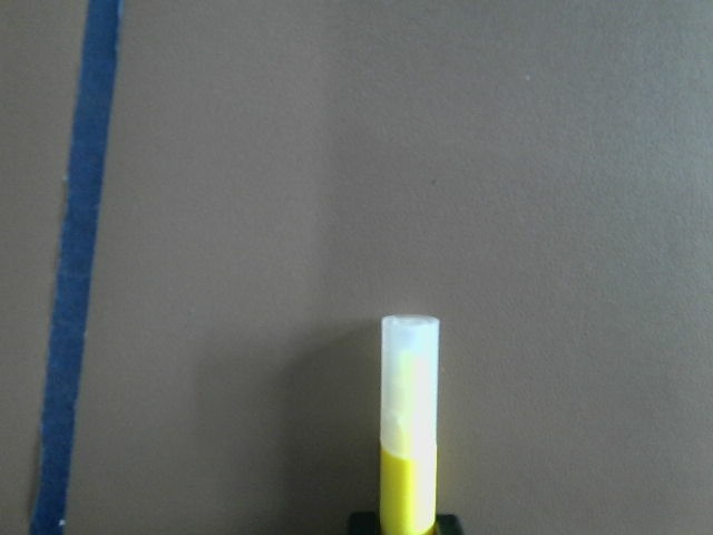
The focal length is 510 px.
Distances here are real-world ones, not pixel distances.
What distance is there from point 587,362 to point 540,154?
61 mm

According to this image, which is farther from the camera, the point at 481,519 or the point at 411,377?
the point at 481,519

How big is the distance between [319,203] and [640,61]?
9.7 cm

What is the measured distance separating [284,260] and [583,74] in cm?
9.8

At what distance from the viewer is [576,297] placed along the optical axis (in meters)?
0.147

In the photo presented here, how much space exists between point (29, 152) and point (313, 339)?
9.5cm

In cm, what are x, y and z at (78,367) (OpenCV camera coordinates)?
(-8.0, 2.9, 14.8)

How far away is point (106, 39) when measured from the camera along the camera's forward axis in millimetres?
140

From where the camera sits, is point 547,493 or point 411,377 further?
point 547,493

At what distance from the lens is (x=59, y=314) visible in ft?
0.481

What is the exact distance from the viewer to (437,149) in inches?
5.65

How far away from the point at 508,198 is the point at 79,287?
124mm

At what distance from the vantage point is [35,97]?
0.141 meters

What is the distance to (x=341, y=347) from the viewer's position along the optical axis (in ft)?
0.485

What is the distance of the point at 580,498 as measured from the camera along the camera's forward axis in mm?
152

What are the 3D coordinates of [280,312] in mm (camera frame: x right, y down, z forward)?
(-22, 13, 147)

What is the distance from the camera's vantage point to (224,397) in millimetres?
149

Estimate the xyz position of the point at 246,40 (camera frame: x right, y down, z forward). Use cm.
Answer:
(-3.0, -6.2, 14.1)

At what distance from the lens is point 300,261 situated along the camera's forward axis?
0.478ft

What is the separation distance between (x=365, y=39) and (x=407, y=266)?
0.064 meters
